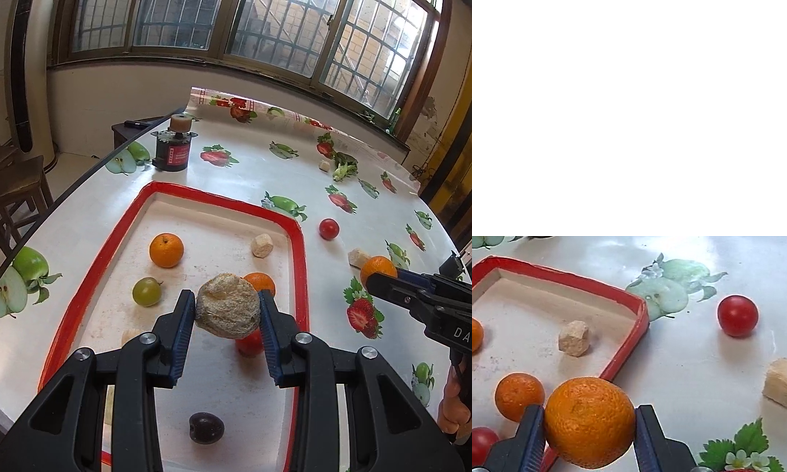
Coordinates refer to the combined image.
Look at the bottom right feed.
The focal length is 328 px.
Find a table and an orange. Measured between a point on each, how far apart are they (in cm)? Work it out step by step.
Table: at (763, 261), depth ~ 28.6 cm
Orange: at (590, 429), depth ~ 11.1 cm
Difference in the image plane ~ 20.3 cm
Depth difference = 28.6 - 11.1 = 17.5 cm
Distance = sqrt(difference in the image plane**2 + depth difference**2) = sqrt(20.3**2 + 17.5**2) = 26.8 cm
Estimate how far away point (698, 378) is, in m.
0.227
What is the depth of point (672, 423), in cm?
21.1
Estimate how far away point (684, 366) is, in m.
0.237
